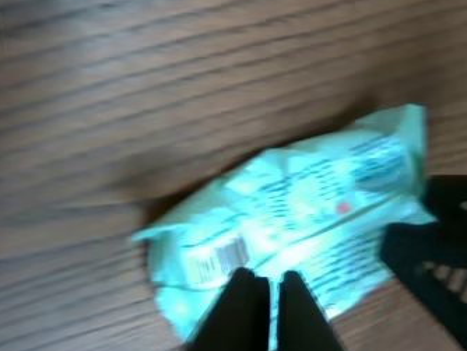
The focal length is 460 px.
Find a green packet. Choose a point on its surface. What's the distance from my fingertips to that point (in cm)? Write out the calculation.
Where the fingertips would meet: at (262, 292), depth ≈ 9.5 cm
Green packet: at (295, 213), depth ≈ 17.4 cm
Forward = object depth - fingertip depth = 17.4 - 9.5 = 7.9 cm
Right of the fingertips ≈ 1.2 cm
Down from the fingertips ≈ -0.2 cm
Total distance = √(forward² + right² + down²) = √(7.9² + 1.2² + (-0.2)²) = 8.0 cm
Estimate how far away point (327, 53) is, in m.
0.197
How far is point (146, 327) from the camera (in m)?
0.181
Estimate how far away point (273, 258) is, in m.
0.173
